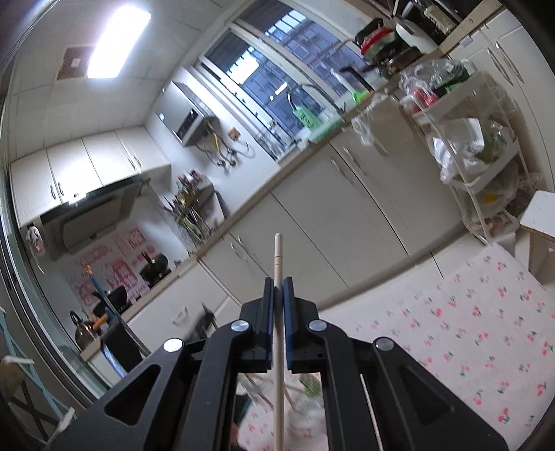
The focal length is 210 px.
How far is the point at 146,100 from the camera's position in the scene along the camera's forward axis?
5.060 feet

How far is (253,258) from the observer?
126.0cm

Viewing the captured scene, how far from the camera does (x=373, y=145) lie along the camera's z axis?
78.0cm

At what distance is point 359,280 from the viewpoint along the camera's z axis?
1095 mm

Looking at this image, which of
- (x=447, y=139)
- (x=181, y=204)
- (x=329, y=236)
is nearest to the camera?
(x=447, y=139)

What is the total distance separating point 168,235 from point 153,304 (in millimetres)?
1087

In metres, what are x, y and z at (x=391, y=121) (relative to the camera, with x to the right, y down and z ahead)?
(0.409, -0.403, 0.627)

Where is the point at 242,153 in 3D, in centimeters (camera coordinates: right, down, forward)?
(-29.2, -62.7, 161.1)

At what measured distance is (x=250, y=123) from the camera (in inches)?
60.41

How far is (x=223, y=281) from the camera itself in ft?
4.79

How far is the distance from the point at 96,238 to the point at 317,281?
180.8cm

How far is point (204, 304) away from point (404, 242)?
123.4 cm

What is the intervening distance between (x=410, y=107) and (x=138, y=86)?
209.9 centimetres

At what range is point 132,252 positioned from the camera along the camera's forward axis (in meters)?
1.57

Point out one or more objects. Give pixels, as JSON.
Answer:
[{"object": "blurred glass", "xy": [309, 392]}, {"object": "cherry-print cloth", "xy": [468, 330]}, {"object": "paler chopstick", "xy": [278, 250]}]

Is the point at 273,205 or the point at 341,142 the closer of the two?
the point at 341,142

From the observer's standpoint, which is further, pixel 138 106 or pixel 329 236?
pixel 138 106

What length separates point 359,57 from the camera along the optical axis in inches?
43.01
